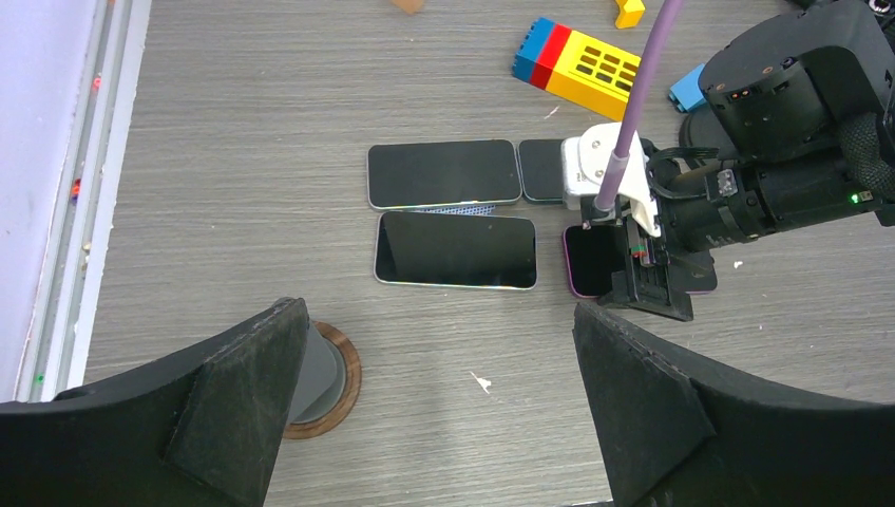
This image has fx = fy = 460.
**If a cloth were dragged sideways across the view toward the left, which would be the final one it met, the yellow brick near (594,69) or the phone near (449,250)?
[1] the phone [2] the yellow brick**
[1] the phone

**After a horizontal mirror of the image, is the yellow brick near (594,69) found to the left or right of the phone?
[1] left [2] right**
[1] left

